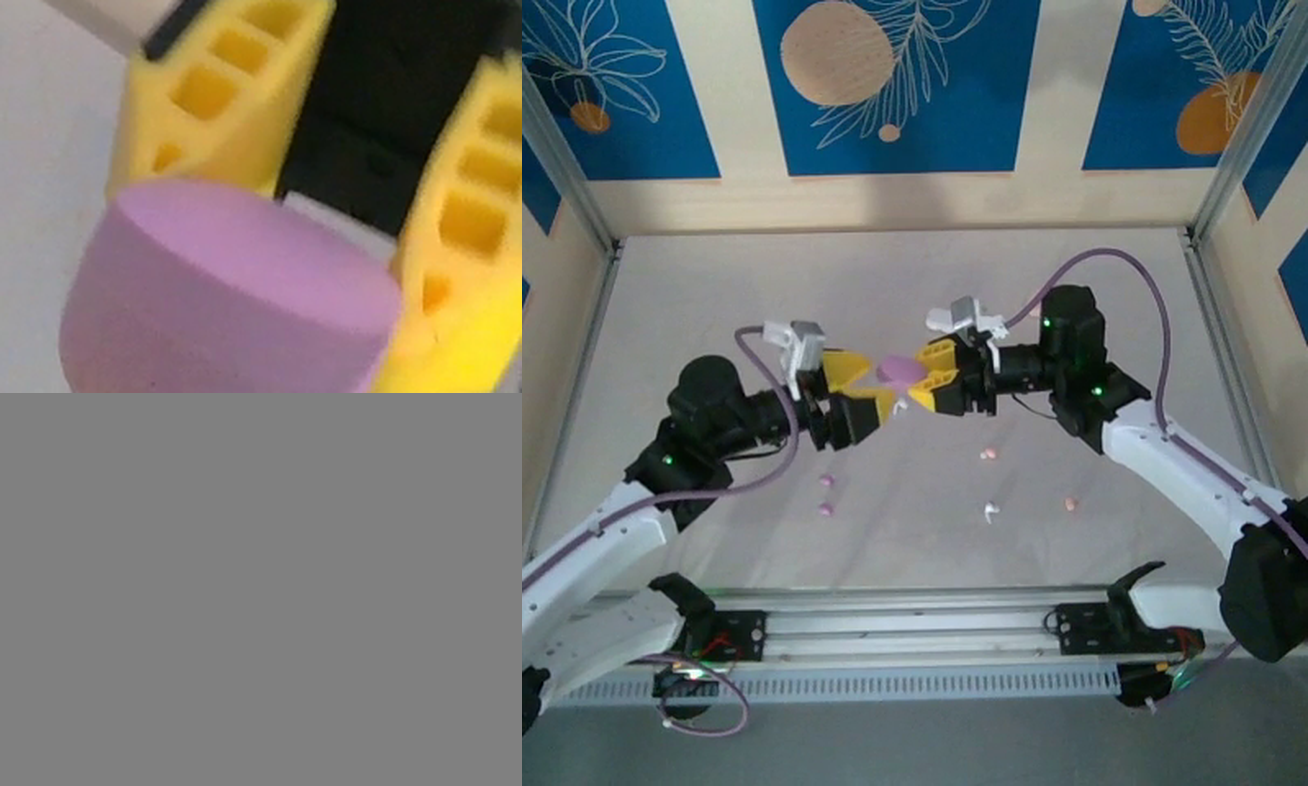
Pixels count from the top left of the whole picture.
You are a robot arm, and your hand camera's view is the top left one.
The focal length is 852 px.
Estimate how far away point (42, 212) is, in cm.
56.5
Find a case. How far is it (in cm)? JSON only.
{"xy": [227, 327], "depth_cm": 8.9}
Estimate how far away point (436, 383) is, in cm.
13.4
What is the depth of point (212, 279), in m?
0.090
